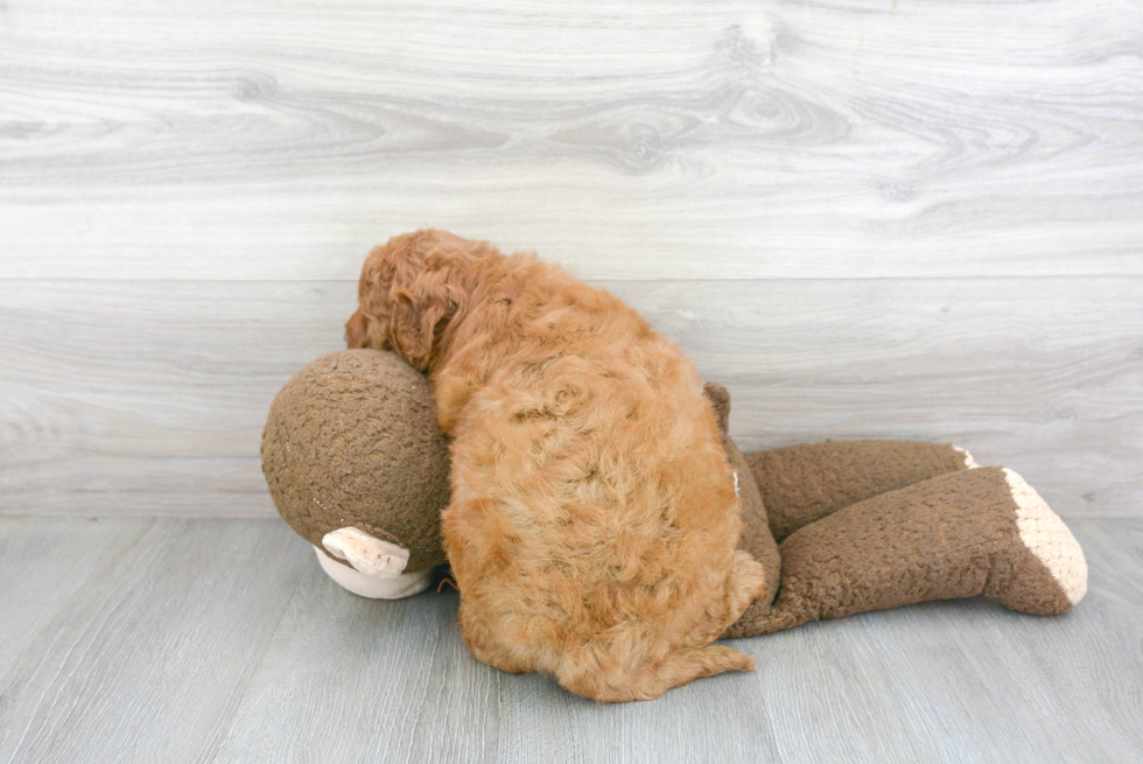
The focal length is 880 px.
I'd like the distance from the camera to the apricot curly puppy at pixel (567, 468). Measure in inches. Around 19.5 in.
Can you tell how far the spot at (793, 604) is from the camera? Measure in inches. Around 23.2 in.
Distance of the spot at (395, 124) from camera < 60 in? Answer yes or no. Yes.
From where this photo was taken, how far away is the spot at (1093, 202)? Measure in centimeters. Around 66.9 cm.
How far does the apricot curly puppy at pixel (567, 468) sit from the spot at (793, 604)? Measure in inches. Around 8.0 in.
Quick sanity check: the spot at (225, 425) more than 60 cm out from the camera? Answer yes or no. Yes.
